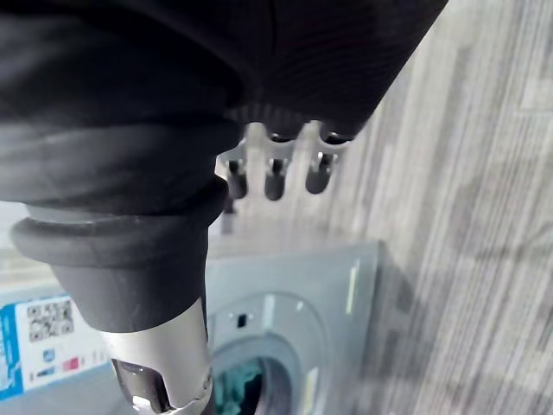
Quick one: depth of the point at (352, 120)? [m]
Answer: about 0.086 meters
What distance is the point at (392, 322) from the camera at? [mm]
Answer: about 619 millimeters
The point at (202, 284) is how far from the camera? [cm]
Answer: about 7.5 centimeters
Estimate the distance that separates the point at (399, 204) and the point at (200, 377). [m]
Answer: about 0.617 meters
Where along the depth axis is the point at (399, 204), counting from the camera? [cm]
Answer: about 60.2 centimeters
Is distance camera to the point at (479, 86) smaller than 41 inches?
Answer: yes
